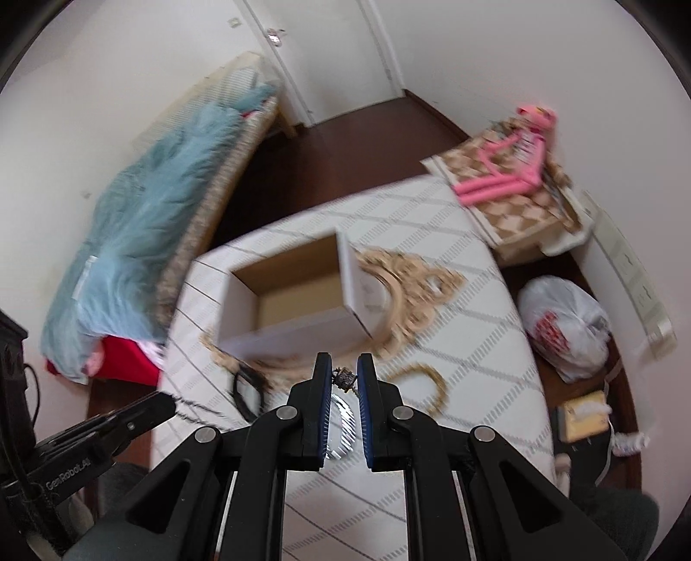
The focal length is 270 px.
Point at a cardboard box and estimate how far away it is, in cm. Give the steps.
Pixel: (296, 302)
Opposite edges: (216, 337), (369, 280)
Size in the image = sqrt((369 - 216)^2 + (337 - 280)^2) = 163 px
Actual size: about 21.4 cm
Distance = focal length * actual size / size in the image = 270 * 21.4 / 163 = 35.4 cm
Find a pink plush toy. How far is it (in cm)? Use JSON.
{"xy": [531, 145], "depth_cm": 49.9}
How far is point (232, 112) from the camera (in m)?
1.18
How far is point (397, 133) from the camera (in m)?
1.47
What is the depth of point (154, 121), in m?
1.60
